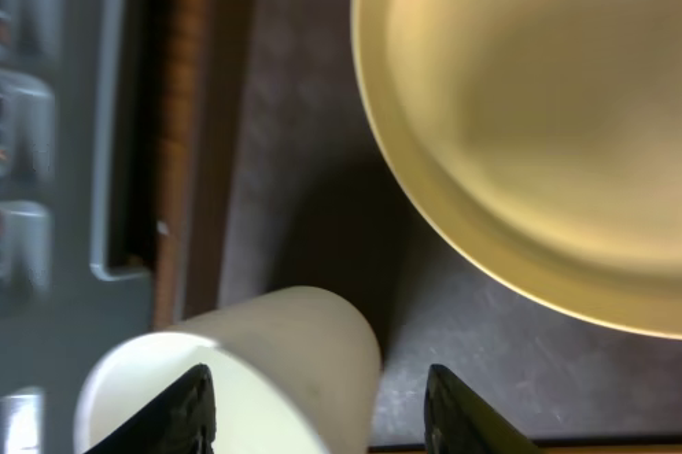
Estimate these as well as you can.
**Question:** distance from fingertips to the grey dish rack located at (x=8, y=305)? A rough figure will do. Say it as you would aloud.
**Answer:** Twelve centimetres

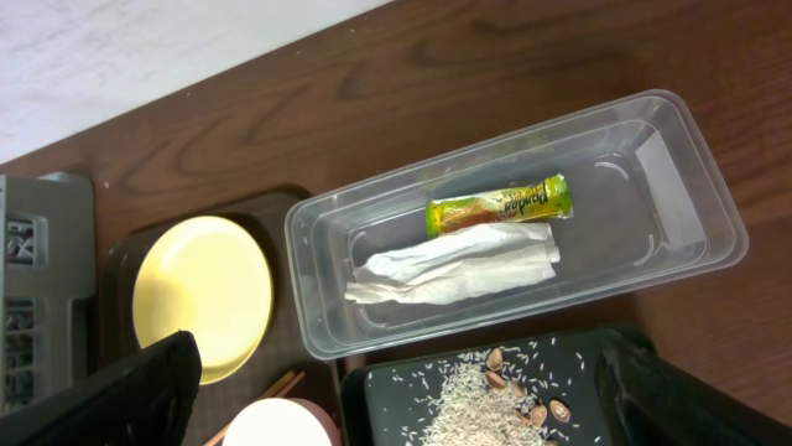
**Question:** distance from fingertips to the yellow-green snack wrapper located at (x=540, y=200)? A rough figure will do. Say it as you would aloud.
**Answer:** Thirty centimetres

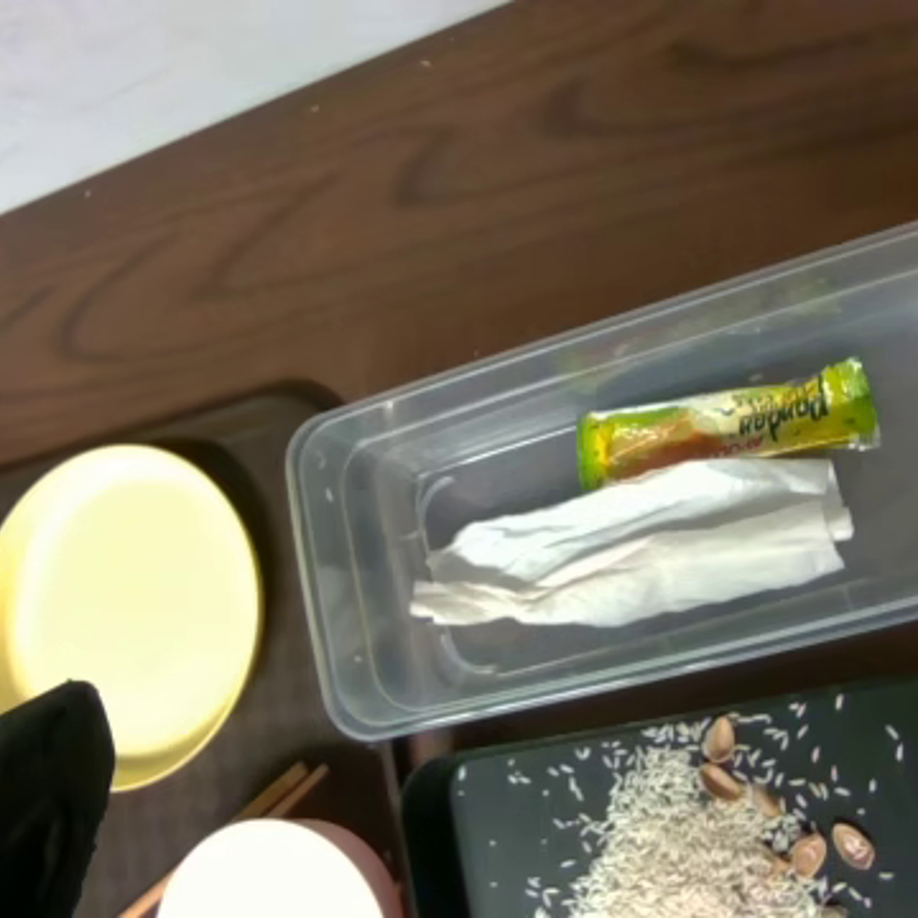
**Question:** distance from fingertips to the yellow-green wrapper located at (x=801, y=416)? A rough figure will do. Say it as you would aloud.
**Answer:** Thirty centimetres

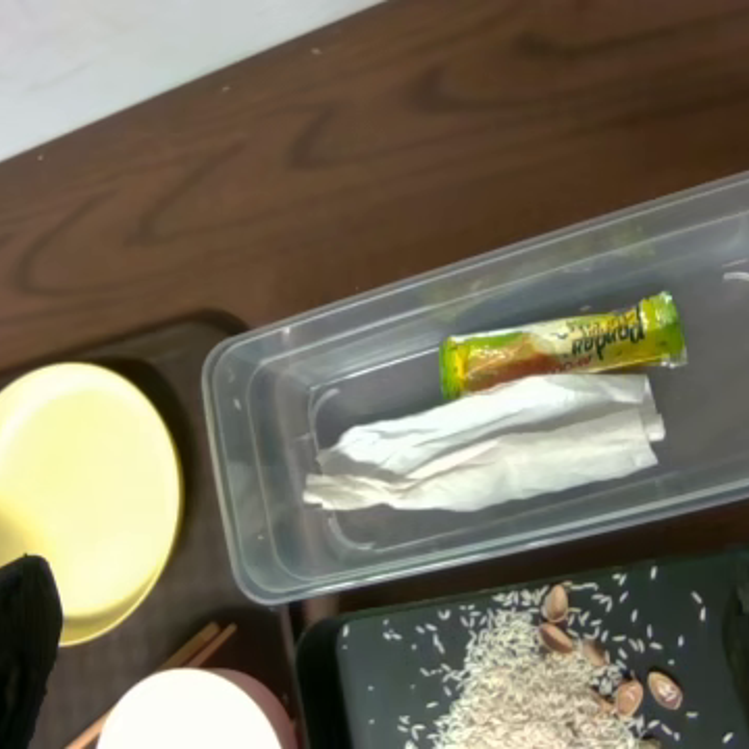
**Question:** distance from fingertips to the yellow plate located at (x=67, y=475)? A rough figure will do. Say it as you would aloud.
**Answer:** Forty-four centimetres

